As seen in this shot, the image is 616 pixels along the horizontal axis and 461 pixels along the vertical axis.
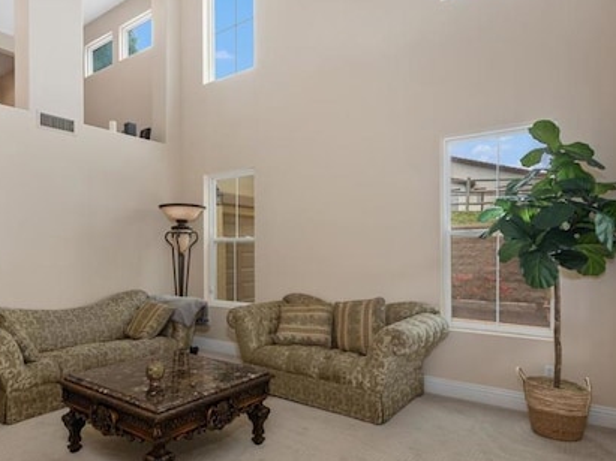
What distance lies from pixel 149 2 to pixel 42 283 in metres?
4.60

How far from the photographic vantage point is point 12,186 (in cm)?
405

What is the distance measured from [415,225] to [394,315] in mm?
853

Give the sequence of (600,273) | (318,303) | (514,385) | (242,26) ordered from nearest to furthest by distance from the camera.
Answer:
1. (600,273)
2. (514,385)
3. (318,303)
4. (242,26)

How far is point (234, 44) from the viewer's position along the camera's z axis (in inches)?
227

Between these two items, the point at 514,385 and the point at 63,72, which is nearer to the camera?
the point at 514,385

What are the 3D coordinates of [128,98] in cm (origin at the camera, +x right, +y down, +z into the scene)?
(-276, -202, 657)

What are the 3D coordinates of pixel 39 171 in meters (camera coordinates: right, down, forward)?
(-2.79, -0.62, 4.29)

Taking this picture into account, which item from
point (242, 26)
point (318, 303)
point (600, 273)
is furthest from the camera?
point (242, 26)

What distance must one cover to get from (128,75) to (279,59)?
2.82 meters

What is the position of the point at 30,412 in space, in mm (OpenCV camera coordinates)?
(-2184, 1435, 3133)

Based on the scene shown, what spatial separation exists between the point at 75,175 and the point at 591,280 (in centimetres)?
487

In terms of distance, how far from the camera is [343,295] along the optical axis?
15.3 feet

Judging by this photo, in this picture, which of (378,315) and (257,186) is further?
(257,186)

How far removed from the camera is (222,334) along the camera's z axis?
18.0 ft

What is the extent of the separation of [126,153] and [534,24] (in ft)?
14.0

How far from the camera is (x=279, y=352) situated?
13.0 ft

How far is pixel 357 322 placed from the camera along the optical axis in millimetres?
4084

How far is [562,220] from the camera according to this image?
3.12m

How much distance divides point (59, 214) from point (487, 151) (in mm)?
4233

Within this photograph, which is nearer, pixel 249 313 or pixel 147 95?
pixel 249 313

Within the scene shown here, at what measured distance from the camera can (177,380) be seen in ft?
8.85

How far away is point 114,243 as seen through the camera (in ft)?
16.5
